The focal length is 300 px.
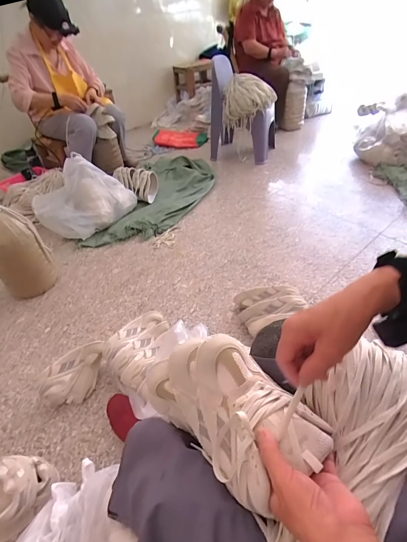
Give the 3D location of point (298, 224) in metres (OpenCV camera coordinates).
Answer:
(0.457, -0.223, 1.441)

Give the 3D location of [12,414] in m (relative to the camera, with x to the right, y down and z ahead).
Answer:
(-0.553, 0.414, 0.864)

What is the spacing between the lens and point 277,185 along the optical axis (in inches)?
69.10

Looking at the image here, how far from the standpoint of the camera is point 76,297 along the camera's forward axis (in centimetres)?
119.5

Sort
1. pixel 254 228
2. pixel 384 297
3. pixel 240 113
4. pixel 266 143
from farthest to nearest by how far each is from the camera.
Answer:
pixel 266 143
pixel 240 113
pixel 254 228
pixel 384 297

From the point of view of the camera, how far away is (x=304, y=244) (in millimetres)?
1320

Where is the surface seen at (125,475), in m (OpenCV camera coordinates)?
(-0.136, 0.358, 0.522)

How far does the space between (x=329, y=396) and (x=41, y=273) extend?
1.16 m

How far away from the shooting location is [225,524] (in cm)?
33.5

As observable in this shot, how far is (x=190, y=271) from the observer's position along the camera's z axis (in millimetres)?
1256

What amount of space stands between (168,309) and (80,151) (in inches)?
48.44

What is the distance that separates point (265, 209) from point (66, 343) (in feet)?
3.67

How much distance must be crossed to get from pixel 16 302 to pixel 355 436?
49.91 inches

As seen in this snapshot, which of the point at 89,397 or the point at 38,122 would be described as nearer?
the point at 89,397

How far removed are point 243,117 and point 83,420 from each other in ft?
6.03

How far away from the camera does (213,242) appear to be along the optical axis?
1396 millimetres

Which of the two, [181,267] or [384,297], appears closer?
[384,297]

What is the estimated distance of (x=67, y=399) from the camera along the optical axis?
839 millimetres

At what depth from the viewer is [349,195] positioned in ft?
5.32

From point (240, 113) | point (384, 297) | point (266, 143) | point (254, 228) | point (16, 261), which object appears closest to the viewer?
point (384, 297)

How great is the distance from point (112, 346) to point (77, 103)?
1.49m

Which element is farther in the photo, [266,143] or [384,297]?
[266,143]

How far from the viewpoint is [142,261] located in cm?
133.1
